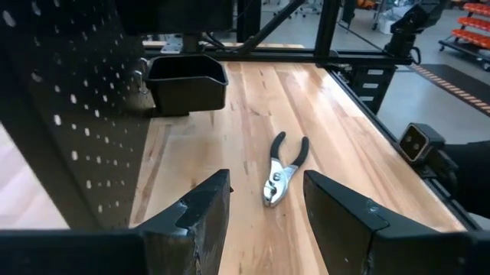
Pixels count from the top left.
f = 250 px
> How far is the pliers located at (276, 186) located from the black bin located at (186, 80)?
Options: 88 mm | 704 mm | 352 mm | 176 mm
176 mm
> Find the true width of the black bin located at (186, 80).
Options: 104 mm | 486 mm | 48 mm | 225 mm
104 mm
> Need depth of the pliers from the camera.
Options: 303 mm | 75 mm | 609 mm | 151 mm
303 mm
